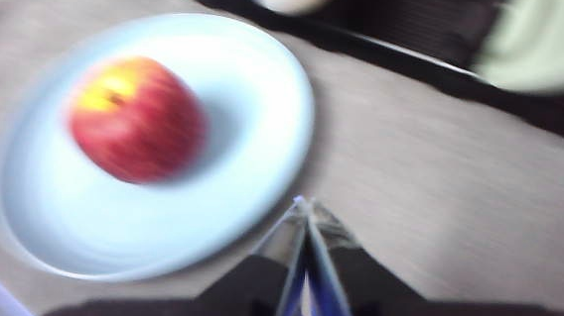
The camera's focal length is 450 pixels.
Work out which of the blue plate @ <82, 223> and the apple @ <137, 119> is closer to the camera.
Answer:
The apple is closer to the camera.
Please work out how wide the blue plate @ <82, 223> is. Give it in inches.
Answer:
Somewhere near 7.9 in.
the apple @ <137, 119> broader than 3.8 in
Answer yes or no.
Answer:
no
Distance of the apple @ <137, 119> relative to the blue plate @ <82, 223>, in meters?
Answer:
Approximately 0.090 m.
